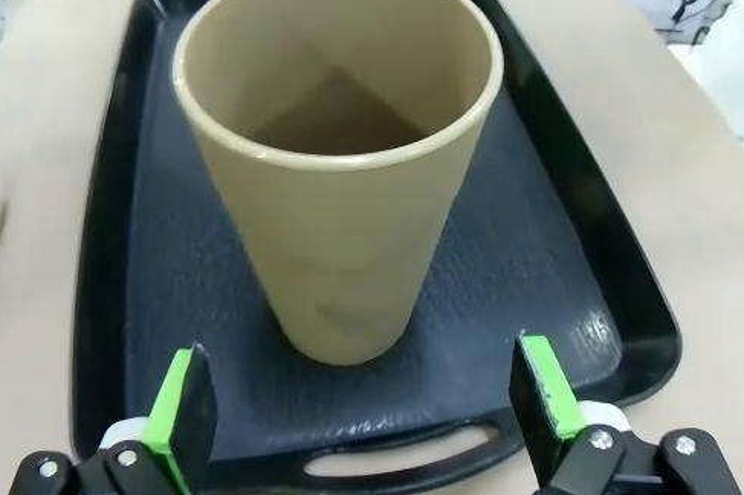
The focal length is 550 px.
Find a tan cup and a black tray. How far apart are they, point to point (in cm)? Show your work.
Tan cup: pixel (339, 80), depth: about 19.9 cm
Black tray: pixel (540, 255), depth: about 30.0 cm
Gap across the image: about 12.5 cm
Depth gap = 30.0 - 19.9 = 10.1 cm
Total distance = sqrt(gap across the image^2 + depth gap^2) = sqrt(12.5^2 + 10.1^2) = 16.1 cm
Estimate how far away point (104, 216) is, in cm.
27.3
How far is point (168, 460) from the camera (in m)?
0.094
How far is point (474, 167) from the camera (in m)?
0.337
